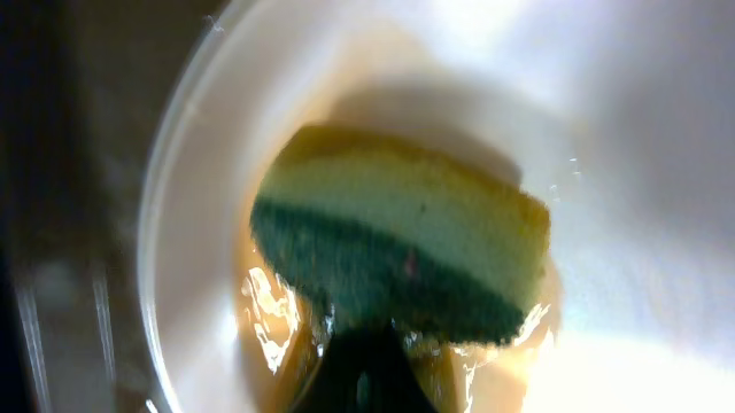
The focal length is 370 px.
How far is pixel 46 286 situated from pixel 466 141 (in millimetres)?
142

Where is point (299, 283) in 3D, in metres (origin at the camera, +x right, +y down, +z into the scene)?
(-0.017, 0.019, 0.093)

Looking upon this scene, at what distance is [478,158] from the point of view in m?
0.085

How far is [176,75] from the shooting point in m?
0.098

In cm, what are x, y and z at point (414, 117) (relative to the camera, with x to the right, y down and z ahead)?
(1.0, -2.1, 8.6)

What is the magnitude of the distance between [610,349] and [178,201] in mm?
118

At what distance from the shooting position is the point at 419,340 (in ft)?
0.294

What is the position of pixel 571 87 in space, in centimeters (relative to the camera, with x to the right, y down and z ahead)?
(4.2, -2.5, 7.7)

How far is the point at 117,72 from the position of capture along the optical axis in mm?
101

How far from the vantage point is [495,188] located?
0.274ft

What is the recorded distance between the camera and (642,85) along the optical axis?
76mm

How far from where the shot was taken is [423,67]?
81 millimetres

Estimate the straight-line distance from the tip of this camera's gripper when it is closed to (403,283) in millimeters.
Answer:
21

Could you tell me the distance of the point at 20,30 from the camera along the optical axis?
10.3cm

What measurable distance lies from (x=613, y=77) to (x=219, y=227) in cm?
10.0

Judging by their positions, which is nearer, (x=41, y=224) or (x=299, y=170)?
(x=299, y=170)

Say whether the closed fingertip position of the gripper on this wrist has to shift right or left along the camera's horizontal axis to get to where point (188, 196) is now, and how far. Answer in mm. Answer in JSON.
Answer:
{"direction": "left", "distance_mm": 48}

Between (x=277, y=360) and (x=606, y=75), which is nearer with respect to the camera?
(x=606, y=75)

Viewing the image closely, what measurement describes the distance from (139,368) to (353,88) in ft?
0.379

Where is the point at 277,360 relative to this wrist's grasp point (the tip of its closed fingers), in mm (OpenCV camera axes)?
(-25, 10, 10)

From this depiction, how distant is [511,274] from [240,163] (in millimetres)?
71

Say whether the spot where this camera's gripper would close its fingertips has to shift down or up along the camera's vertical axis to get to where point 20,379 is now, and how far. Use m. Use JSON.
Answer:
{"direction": "down", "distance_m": 0.029}

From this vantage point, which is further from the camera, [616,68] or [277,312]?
[277,312]

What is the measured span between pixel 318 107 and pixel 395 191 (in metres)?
0.027

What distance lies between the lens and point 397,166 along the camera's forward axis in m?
0.085
